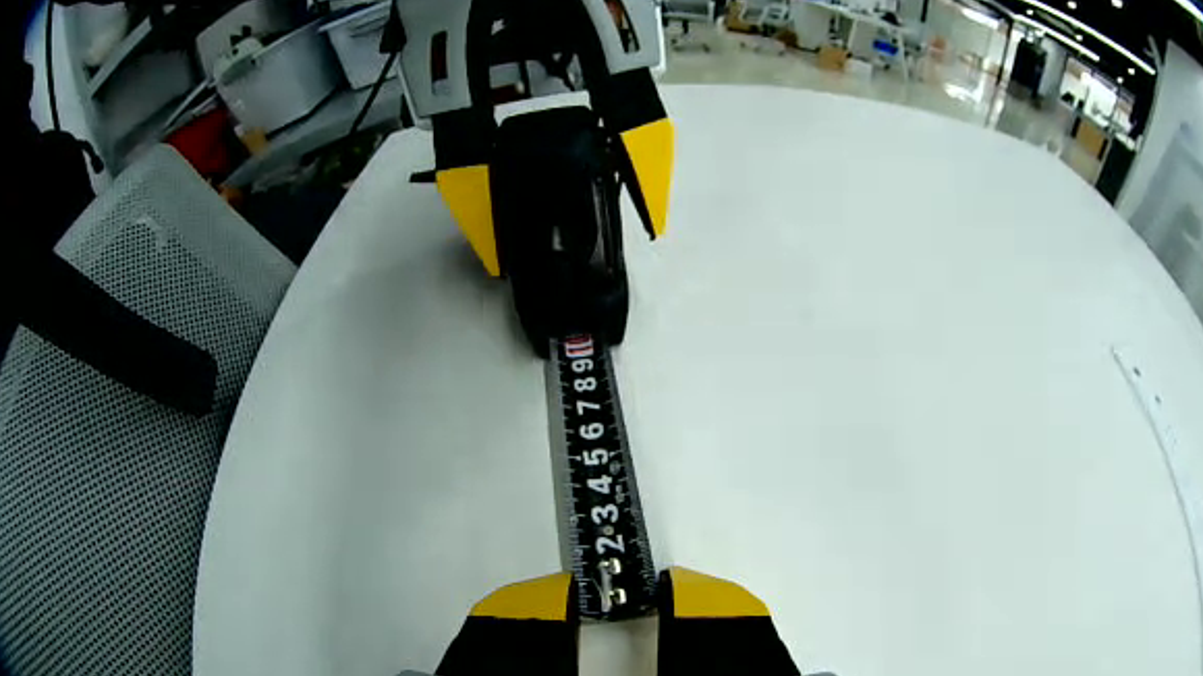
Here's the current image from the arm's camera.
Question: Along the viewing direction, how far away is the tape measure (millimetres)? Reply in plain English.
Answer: The camera is 116 mm from the tape measure.

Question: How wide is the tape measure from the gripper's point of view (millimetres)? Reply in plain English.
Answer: 25 mm or so.

